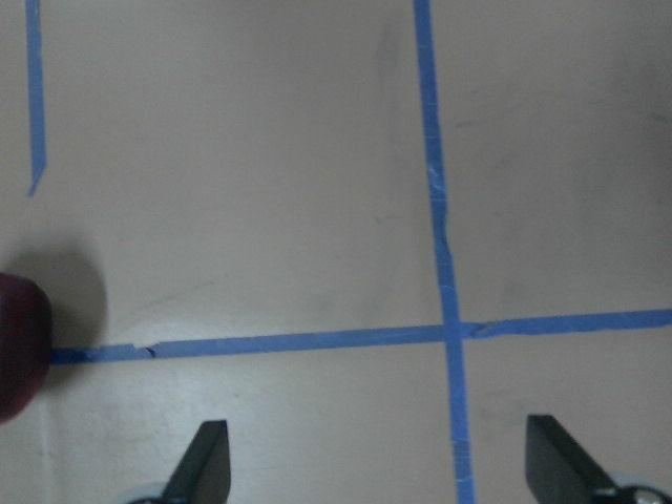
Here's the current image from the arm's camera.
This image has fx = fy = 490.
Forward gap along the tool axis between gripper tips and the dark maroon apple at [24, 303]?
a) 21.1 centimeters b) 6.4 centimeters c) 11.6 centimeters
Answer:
c
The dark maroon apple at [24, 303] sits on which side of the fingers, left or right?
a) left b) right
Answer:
a
